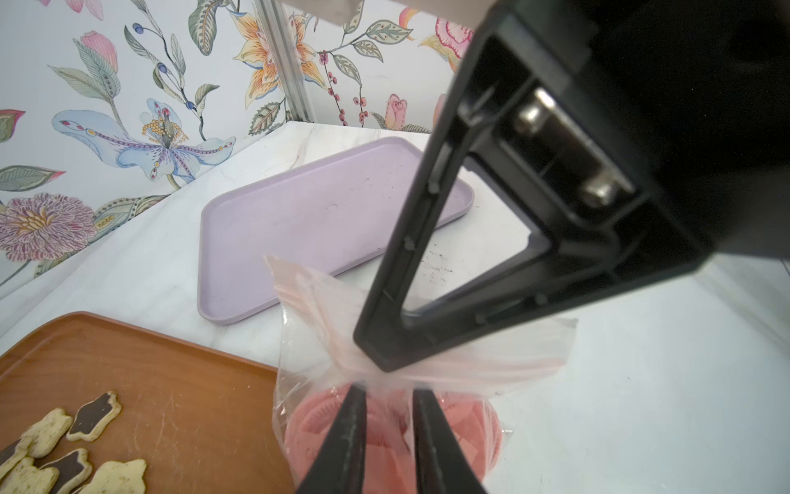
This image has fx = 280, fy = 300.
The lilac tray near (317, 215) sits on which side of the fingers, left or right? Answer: Left.
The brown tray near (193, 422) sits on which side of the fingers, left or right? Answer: Left.
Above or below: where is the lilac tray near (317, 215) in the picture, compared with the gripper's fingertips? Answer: Above.
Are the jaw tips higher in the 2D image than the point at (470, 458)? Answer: Yes.
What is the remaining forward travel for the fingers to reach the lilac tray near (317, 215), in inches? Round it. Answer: 10 inches.
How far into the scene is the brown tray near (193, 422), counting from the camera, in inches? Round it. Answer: 8 inches.
